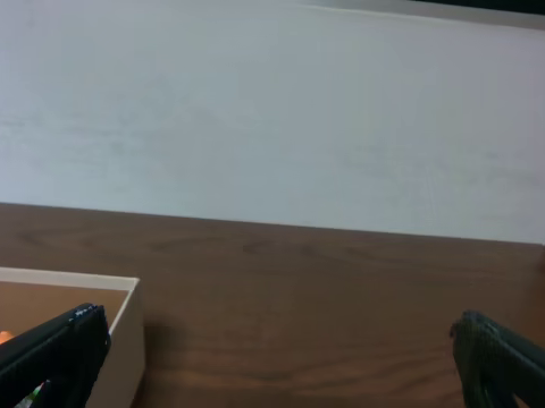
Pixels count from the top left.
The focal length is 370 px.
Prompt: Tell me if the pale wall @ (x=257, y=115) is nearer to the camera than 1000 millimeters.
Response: Yes.

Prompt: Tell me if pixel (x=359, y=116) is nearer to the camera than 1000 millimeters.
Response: Yes.

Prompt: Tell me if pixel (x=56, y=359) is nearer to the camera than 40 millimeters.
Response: No.

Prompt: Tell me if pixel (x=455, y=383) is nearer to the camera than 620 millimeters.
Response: Yes.

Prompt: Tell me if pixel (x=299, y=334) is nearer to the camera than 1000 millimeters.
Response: Yes.

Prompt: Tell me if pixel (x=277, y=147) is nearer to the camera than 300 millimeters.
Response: No.

